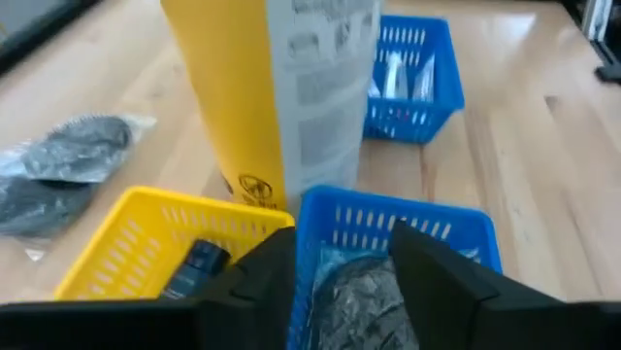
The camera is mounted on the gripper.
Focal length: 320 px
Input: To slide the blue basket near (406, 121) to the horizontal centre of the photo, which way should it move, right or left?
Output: left
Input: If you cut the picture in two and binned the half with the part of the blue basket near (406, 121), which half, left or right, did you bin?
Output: right
